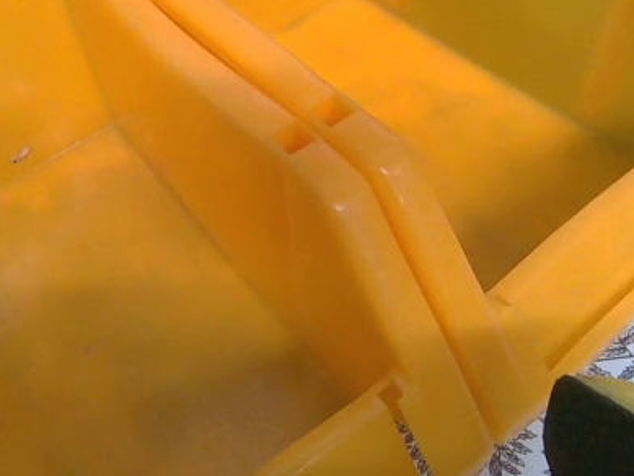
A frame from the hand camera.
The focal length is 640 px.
To center the gripper on the orange bin @ (499, 20), go left or right?
(A) right
(B) left
(A)

The orange bin @ (499, 20): how far above or below the gripper axis, as the wrist camera sees it?
(A) down: 1.0 inches
(B) up: 1.0 inches
(B)

